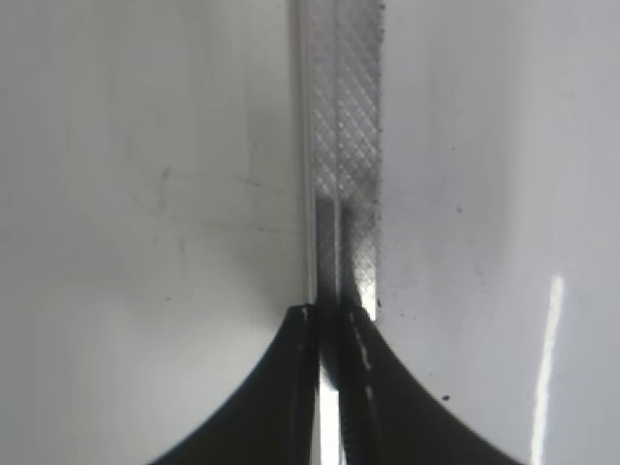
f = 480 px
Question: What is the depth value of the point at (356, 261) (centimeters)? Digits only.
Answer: 11.6

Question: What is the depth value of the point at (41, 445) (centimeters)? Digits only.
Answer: 12.6

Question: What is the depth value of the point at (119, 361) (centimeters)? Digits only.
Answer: 12.3

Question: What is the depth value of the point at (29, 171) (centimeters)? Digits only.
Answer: 11.0

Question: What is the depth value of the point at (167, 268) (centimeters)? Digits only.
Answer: 11.9

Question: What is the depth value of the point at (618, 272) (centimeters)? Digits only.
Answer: 13.4

